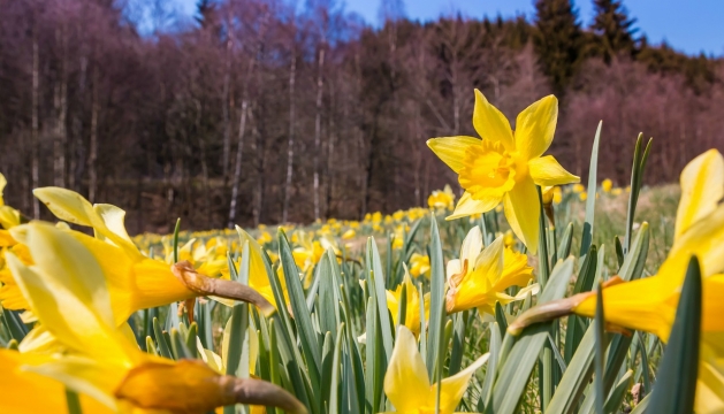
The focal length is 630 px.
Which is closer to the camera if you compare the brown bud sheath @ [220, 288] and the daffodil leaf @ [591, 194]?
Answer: The brown bud sheath is closest.
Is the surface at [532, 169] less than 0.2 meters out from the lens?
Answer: nope
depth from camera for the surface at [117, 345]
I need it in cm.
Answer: 16.8 centimeters or so.
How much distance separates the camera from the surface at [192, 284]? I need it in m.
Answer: Looks like 0.219 meters.
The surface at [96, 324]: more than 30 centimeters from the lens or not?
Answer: nope
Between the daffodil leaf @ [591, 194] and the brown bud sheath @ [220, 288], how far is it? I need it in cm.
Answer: Somewhere around 17.8 centimeters.
